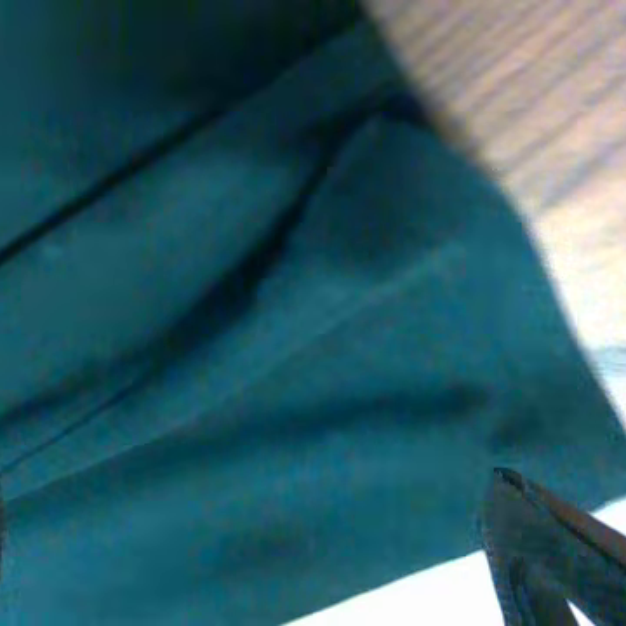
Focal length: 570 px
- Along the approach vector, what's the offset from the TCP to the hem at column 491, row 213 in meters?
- 0.072 m
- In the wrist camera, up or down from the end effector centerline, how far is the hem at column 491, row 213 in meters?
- 0.034 m up
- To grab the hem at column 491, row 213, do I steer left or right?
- Right
